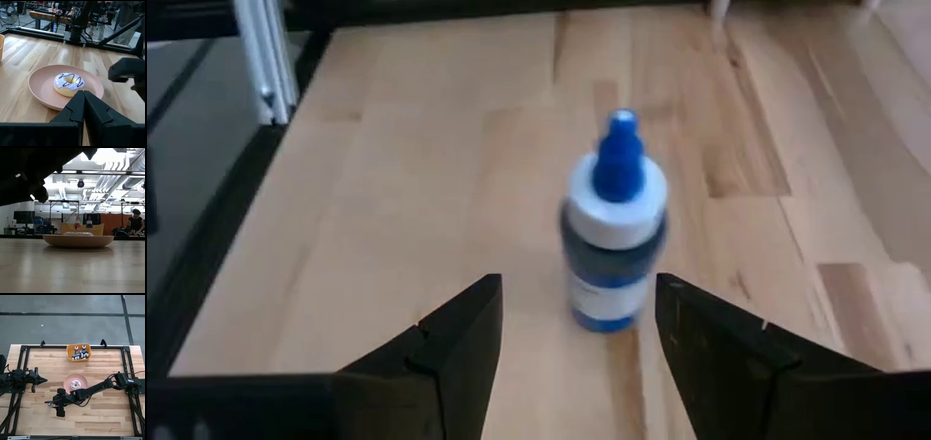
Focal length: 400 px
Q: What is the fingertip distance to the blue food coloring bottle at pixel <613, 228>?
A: ~0.7 in
